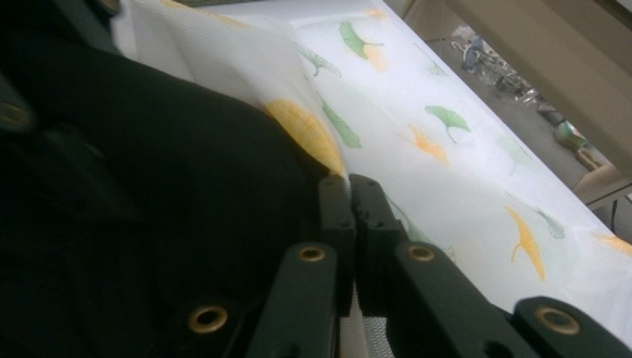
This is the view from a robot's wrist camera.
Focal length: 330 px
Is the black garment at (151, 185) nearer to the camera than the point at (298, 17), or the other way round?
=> black garment at (151, 185)
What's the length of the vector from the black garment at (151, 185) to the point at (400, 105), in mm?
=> 256
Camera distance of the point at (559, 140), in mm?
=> 1780
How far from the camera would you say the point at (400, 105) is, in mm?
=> 327
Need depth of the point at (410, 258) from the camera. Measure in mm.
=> 67
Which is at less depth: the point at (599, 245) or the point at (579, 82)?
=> point at (599, 245)
